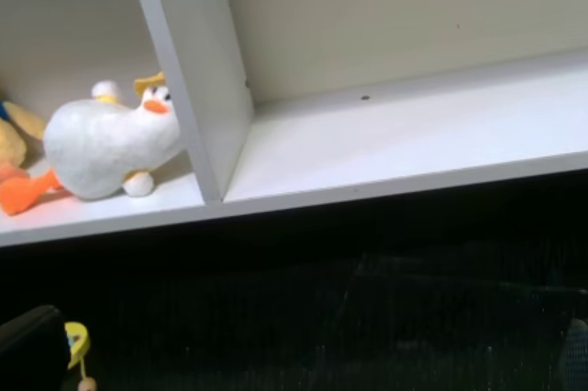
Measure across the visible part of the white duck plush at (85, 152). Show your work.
Physical size: about 7.5 cm
Edges: (78, 101), (92, 198)
Apparent size = sqrt((92 - 78)^2 + (198 - 101)^2) = 98 px
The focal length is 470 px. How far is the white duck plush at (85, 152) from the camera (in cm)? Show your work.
Distance from the camera = focal length * physical size / apparent size = 470 * 7.5 / 98 = 36.0 cm
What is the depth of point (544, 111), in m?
0.354
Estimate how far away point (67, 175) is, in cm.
35.3
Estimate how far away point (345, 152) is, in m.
0.357
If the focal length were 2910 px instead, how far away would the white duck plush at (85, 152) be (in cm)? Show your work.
Distance from the camera = focal length * physical size / apparent size = 2910 * 7.5 / 98 = 222.7 cm
